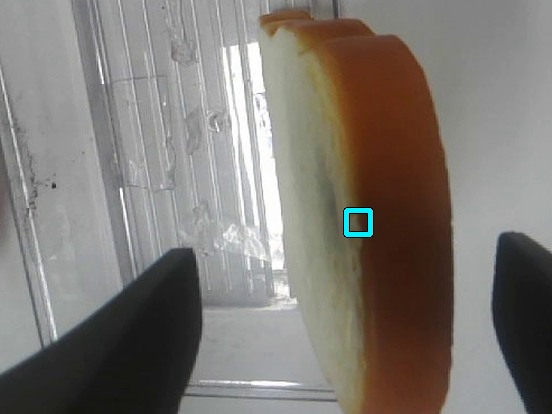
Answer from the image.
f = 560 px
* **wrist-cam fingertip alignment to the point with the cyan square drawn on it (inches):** right by 0.2 / up by 0.6
